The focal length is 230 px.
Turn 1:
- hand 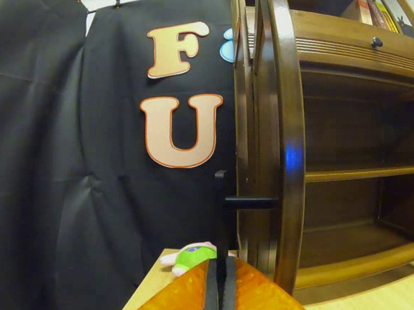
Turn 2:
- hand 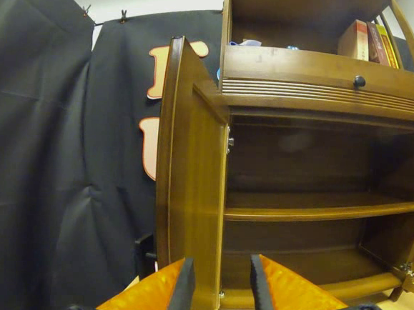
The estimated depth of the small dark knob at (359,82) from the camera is 0.370 meters.
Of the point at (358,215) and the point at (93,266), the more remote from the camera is the point at (93,266).
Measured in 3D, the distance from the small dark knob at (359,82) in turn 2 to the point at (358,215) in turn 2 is 0.319 meters.
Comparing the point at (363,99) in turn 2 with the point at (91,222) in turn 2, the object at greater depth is the point at (91,222) in turn 2.
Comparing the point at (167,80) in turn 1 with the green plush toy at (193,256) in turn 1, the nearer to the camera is the green plush toy at (193,256) in turn 1.
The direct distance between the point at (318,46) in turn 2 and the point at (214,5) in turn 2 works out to 0.625 meters.
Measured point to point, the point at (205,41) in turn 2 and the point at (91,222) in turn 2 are 1.042 meters apart.
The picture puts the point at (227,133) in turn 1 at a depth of 0.835 meters.
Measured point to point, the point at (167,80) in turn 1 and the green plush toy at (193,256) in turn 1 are 0.731 meters apart.
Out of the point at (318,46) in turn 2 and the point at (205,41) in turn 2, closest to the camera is the point at (318,46) in turn 2.
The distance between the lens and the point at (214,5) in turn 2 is 0.978 meters.
